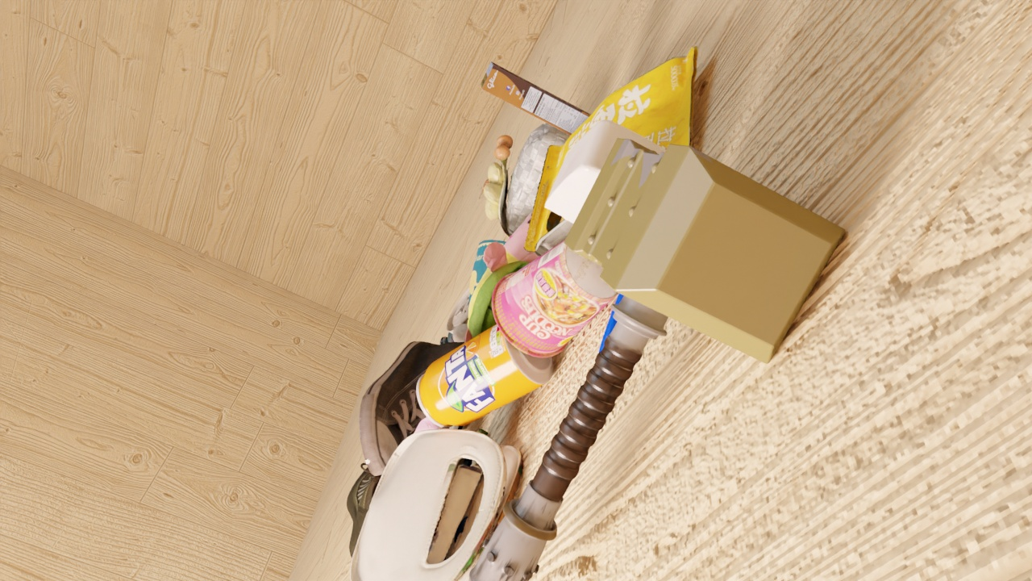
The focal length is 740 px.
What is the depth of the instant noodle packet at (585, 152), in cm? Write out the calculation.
Edge pixels: (695, 48), (526, 249)
Actual size ≈ 27.4 cm
Apparent size = √((695 - 526)² + (249 - 48)²) = 263 px
Distance = focal length × actual size / apparent size = 740 × 27.4 / 263 = 77.1 cm
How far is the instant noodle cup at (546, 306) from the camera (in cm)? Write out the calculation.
Edge pixels: (510, 342), (595, 262)
Actual size ≈ 11.5 cm
Apparent size = √((595 - 510)² + (342 - 262)²) = 117 px
Distance = focal length × actual size / apparent size = 740 × 11.5 / 117 = 72.7 cm
